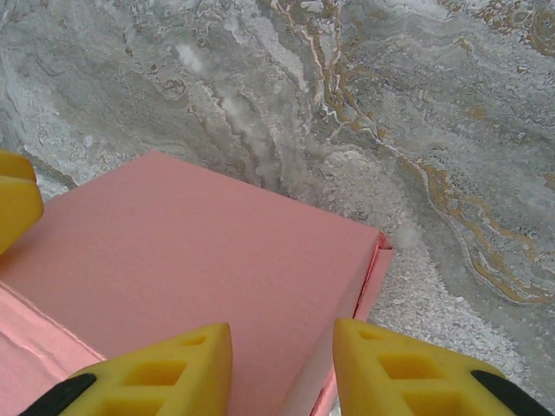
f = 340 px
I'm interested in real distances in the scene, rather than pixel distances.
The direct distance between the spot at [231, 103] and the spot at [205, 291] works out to 6.0 inches.
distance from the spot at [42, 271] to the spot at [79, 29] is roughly 10.7 inches
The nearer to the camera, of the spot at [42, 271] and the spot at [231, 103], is the spot at [42, 271].
